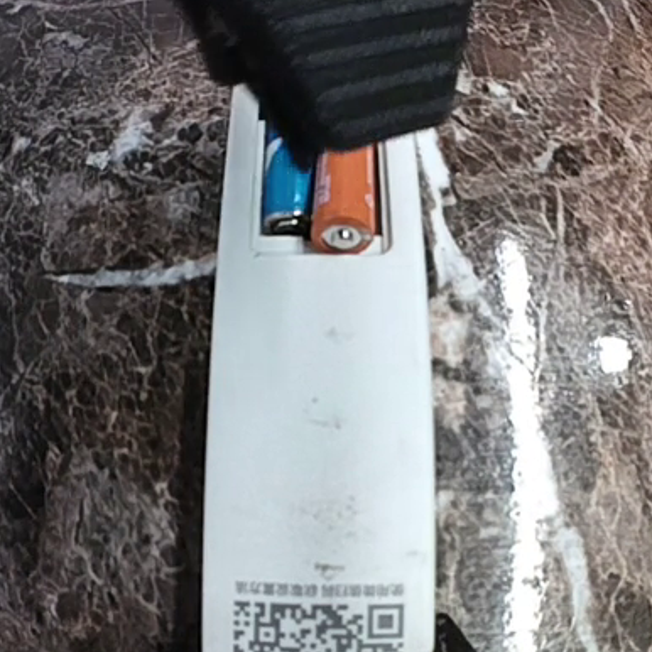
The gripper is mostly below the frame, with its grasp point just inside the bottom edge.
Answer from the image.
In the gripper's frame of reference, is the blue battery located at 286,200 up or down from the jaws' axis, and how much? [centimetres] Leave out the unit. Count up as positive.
6.9
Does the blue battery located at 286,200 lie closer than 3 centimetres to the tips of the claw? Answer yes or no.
no
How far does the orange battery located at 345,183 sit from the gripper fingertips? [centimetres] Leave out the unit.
8.0
